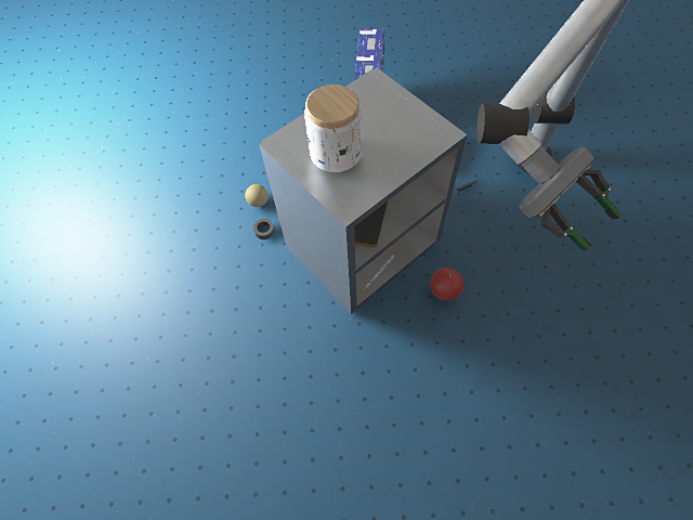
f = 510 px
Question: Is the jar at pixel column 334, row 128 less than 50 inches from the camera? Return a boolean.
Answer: True

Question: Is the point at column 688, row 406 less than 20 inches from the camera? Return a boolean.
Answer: False

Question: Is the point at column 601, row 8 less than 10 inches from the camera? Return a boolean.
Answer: False

